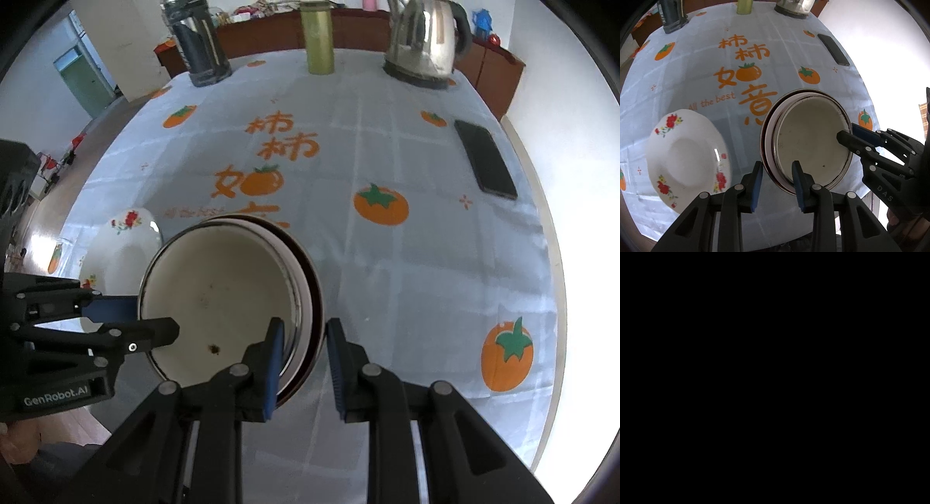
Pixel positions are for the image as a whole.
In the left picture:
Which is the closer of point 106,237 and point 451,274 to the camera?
point 451,274

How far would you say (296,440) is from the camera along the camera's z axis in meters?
0.175

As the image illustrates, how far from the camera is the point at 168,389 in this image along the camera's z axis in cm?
6.4

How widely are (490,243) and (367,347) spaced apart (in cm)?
19.2

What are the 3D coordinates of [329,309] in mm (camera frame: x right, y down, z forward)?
(25, 41, 217)

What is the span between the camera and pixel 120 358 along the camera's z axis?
0.084 m

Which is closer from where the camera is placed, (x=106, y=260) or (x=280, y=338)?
(x=280, y=338)

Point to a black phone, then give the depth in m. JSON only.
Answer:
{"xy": [484, 159], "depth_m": 0.255}

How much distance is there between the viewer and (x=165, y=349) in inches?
5.30

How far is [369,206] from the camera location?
0.252 meters

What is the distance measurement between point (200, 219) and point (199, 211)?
14 mm

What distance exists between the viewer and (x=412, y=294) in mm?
211

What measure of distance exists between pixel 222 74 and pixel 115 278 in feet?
1.809

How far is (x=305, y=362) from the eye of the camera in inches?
4.42

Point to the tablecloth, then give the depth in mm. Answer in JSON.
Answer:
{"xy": [387, 271], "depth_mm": 223}

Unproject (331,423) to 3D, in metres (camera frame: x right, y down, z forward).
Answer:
(0.026, 0.141, 0.178)

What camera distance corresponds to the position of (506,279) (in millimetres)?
198

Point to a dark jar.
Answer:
(200, 43)

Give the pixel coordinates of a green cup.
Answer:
[320, 39]

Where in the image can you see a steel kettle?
[422, 43]

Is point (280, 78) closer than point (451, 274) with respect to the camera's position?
No

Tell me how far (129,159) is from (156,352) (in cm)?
48.2
